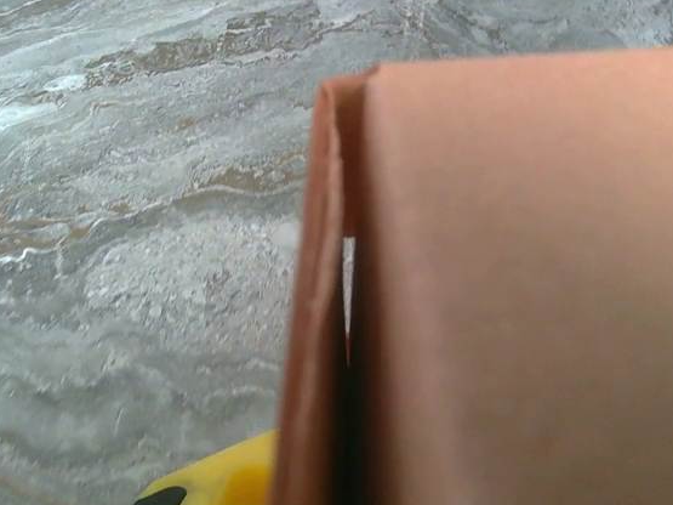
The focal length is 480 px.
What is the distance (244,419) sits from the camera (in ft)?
0.398

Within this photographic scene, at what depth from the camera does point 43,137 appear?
0.190m

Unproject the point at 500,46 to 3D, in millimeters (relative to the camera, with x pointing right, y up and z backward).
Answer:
(79, 99, -228)

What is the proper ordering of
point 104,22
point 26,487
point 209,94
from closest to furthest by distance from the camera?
point 26,487 → point 209,94 → point 104,22

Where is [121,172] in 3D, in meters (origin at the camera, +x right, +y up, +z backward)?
(-0.079, 0.029, -0.177)

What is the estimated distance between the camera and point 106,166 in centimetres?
17.9

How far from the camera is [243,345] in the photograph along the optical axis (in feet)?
0.440

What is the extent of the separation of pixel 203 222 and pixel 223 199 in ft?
0.039

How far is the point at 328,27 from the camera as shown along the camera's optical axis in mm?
241

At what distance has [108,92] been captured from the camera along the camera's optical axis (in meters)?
0.208

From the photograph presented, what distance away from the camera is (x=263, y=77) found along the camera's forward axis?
0.214 m

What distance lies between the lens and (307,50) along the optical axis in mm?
227

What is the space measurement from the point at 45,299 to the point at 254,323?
0.212ft

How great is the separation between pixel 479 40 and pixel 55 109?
0.641 ft

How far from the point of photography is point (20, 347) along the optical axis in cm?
13.4

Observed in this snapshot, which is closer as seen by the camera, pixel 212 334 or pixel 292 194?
pixel 212 334

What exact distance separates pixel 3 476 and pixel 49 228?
0.080 m

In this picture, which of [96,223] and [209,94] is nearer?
[96,223]

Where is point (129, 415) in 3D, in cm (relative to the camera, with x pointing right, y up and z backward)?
(-5.3, -4.2, -12.2)

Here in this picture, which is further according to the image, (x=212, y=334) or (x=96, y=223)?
(x=96, y=223)

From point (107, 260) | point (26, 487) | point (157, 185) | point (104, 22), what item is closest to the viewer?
point (26, 487)

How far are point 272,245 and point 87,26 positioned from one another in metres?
0.176
